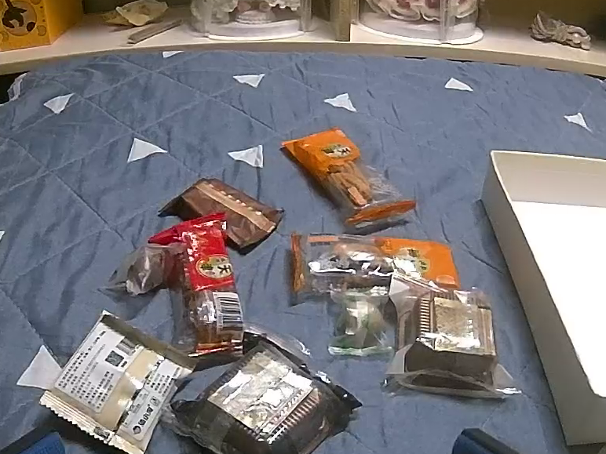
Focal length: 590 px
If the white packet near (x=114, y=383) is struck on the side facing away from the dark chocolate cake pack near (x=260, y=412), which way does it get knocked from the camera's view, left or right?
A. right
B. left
A
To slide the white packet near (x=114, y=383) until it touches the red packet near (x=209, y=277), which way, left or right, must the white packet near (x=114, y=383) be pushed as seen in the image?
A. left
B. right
B
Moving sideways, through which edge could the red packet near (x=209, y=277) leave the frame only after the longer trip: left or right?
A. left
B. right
B
